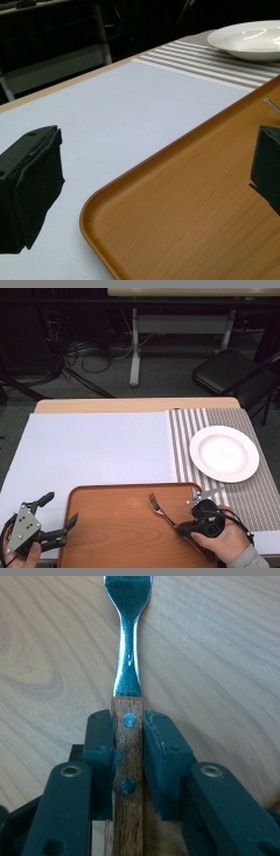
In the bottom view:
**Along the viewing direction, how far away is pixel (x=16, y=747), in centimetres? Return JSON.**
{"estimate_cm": 12.8}

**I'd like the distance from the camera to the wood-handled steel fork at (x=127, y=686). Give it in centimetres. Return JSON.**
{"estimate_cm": 9.7}

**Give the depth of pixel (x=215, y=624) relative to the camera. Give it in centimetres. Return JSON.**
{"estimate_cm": 12.0}

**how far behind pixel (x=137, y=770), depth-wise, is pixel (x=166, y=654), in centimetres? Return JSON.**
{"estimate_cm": 3.4}

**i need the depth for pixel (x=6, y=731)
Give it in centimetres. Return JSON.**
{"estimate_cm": 13.1}

